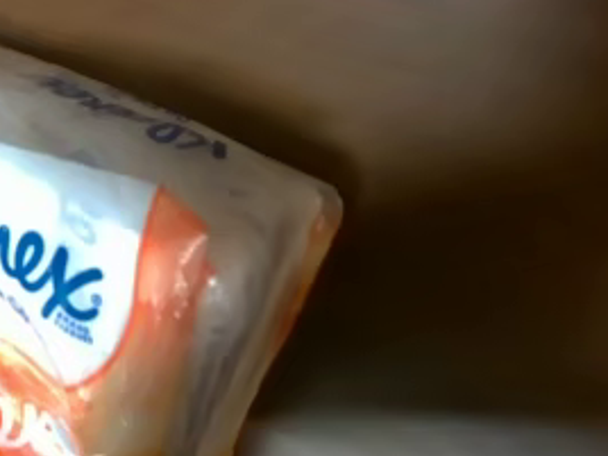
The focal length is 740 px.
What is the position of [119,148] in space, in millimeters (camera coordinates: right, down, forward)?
(-19, -8, 73)

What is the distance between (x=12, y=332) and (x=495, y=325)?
53 mm

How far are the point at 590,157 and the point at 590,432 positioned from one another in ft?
0.104

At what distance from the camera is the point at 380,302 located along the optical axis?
8.9cm

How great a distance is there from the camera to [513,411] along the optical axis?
90 millimetres

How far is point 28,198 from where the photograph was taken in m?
0.069

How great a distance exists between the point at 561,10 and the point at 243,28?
30 mm

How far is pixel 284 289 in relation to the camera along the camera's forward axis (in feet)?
0.255

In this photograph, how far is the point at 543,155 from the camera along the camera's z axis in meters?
0.076

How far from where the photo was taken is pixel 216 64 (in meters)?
0.082

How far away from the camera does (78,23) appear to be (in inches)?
3.34

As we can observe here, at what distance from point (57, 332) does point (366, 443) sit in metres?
0.046

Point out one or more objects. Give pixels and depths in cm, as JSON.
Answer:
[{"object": "tissue pack", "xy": [46, 334], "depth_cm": 7.2}]

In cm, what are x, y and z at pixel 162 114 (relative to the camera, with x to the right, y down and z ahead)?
(-1.6, -1.3, 8.2)

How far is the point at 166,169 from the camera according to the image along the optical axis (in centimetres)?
7.2
